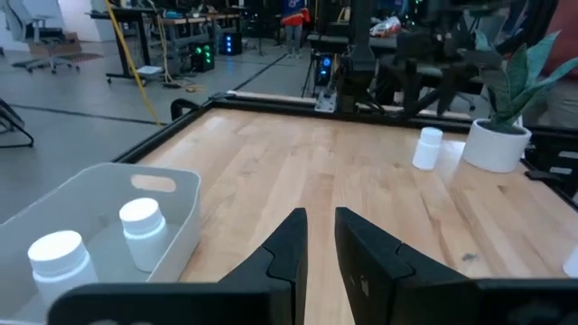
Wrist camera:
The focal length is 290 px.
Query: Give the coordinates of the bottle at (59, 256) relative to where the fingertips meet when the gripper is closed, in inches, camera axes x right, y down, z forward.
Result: (-7.8, 2.2, 4.9)
